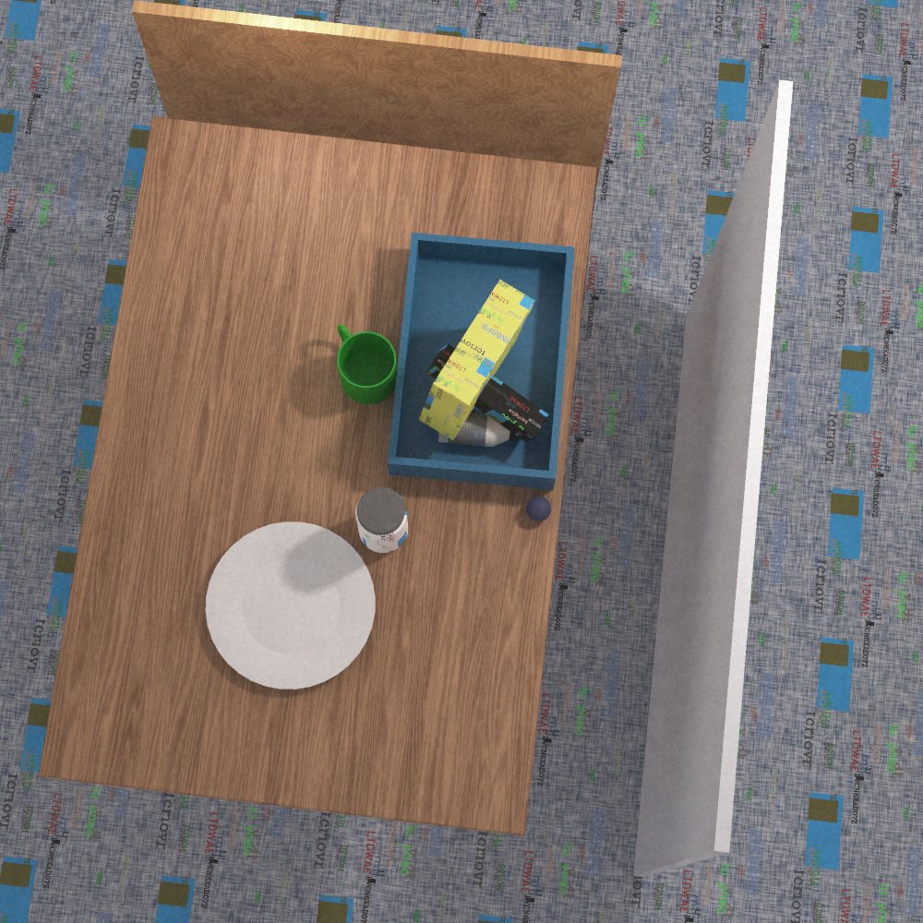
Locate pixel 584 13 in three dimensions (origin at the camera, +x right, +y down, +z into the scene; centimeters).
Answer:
(26.0, -94.4, 395.1)

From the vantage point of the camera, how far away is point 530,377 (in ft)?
9.835

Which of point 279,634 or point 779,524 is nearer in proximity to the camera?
point 279,634

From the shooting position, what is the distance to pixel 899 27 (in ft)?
12.958

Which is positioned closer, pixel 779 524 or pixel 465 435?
pixel 465 435

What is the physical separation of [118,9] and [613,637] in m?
1.671

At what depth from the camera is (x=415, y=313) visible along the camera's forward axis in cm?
302.2

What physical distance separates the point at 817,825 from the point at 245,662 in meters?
1.265

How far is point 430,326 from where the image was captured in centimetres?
301.7

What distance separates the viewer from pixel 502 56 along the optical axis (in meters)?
2.909

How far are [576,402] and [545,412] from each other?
0.839 m

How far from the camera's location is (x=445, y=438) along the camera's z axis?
9.619ft

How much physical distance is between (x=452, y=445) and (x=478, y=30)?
4.296 ft

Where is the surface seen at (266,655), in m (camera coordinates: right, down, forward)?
(-0.300, 0.298, 2.880)

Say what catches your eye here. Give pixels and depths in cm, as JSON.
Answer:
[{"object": "box", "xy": [475, 359], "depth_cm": 278.8}, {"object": "ball", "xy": [538, 509], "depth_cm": 290.8}]

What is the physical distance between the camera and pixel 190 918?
137.45 inches

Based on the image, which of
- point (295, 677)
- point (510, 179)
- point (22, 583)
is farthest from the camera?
point (22, 583)

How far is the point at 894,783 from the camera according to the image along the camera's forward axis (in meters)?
3.564
